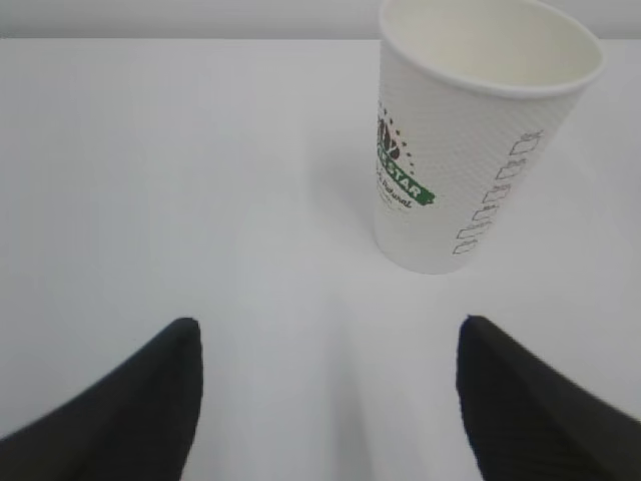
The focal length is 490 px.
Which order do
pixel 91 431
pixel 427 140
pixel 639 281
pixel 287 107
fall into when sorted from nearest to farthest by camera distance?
pixel 91 431 → pixel 427 140 → pixel 639 281 → pixel 287 107

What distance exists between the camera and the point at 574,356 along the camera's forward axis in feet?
0.747

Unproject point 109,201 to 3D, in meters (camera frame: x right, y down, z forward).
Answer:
(-0.120, -0.013, 0.282)

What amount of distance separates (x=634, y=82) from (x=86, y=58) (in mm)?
439

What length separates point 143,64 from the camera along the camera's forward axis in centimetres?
38.6

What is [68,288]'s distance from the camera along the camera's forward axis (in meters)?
0.240

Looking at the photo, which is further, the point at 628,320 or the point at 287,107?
the point at 287,107

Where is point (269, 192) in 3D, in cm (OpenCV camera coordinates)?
(-3.0, -1.9, 29.5)

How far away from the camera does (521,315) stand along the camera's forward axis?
24.2 cm

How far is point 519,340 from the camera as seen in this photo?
9.14 inches

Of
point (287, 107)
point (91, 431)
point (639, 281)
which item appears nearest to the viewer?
point (91, 431)

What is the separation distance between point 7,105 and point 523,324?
351 millimetres

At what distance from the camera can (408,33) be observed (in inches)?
8.44

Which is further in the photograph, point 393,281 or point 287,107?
point 287,107

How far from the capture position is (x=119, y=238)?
263 mm

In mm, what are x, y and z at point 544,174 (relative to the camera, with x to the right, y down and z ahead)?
(144, -32, 319)

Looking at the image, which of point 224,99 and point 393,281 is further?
point 224,99

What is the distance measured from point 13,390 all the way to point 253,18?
13.55 inches

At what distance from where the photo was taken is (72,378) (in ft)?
0.682

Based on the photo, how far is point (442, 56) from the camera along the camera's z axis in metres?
0.234

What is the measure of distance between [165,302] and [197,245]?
0.125ft

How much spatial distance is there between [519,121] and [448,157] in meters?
0.028

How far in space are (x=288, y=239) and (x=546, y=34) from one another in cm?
15.5
